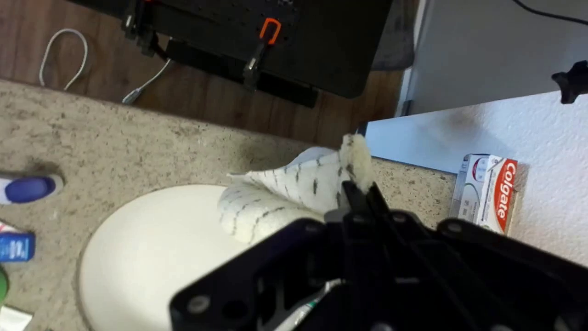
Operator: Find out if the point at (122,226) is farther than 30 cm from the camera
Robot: yes
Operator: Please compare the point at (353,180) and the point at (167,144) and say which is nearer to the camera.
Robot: the point at (353,180)
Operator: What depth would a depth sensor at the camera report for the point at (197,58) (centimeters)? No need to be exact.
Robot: approximately 137 cm
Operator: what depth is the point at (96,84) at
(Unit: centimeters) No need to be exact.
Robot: approximately 140 cm
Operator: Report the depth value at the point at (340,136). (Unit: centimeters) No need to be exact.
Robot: approximately 152 cm
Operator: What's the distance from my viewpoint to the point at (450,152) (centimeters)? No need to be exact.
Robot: approximately 77 cm
